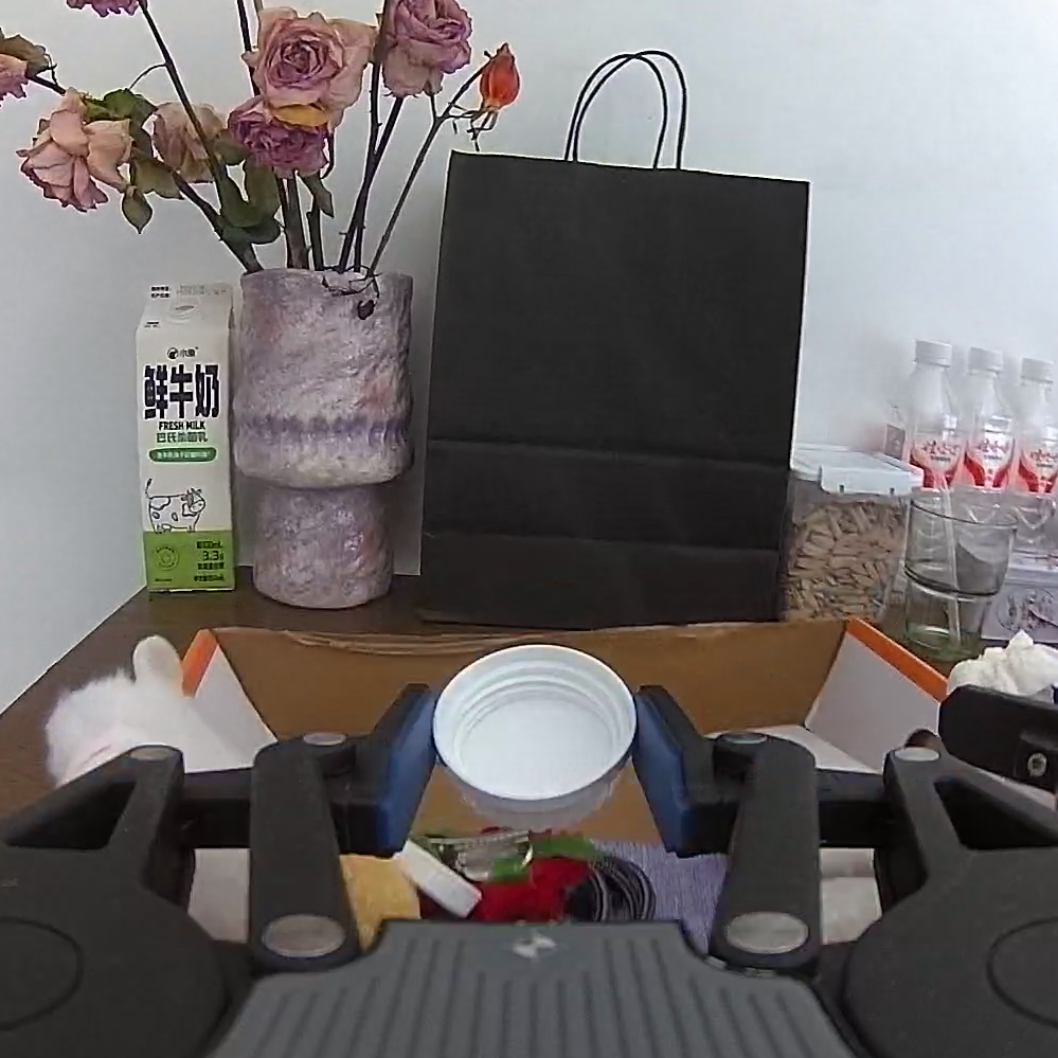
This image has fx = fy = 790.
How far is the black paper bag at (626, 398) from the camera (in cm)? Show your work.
Actual size ≈ 25.3 cm
Edge pixels: (429, 385), (796, 411)
Size in the image = √((796 − 429)² + (411 − 385)²) = 368 px
Depth = focal length × actual size / size in the image = 790 × 25.3 / 368 = 54.3 cm
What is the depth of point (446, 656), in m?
0.363
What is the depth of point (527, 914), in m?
0.232
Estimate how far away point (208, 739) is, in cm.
19.0
